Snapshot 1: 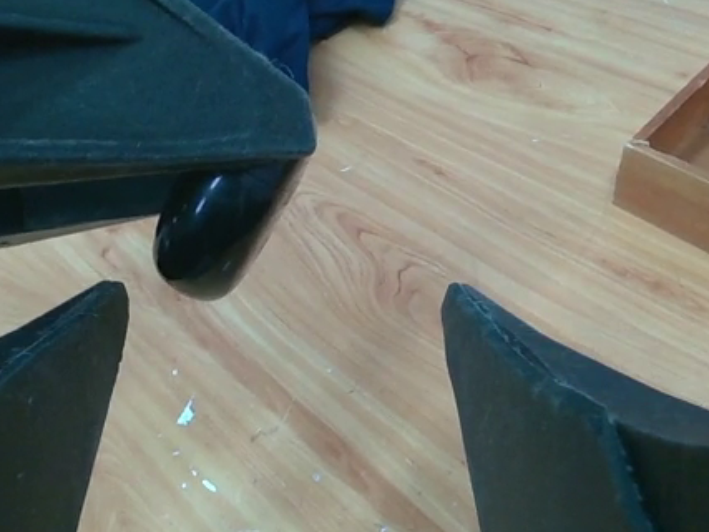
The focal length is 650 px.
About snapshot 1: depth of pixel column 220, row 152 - 4.3 in.
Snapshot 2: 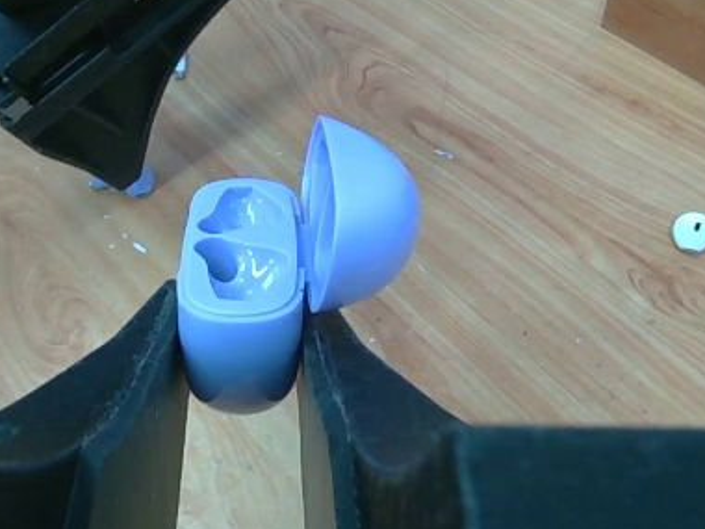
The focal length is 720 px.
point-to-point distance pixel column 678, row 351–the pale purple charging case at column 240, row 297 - 9.2 in.
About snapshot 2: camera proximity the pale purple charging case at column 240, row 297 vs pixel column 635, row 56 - The pale purple charging case at column 240, row 297.
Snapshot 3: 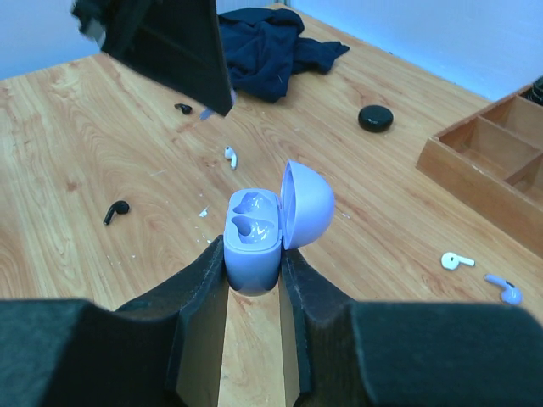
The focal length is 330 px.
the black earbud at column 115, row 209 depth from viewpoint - 14.5 in.
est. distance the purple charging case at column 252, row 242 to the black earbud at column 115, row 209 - 11.9 in.
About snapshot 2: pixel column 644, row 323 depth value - 12.0 in.
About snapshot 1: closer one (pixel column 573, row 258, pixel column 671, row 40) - Pixel column 573, row 258.
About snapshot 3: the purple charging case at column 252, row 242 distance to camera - 4.5 in.
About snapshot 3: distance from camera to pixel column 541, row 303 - 11.8 in.
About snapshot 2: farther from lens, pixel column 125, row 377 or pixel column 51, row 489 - Pixel column 125, row 377.
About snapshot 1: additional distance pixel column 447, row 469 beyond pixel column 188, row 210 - 7.6 in.
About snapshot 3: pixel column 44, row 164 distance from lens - 16.9 in.
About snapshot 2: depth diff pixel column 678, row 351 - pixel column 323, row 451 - 8.5 in.
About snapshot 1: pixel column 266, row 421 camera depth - 13.4 in.
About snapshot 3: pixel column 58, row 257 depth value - 13.2 in.
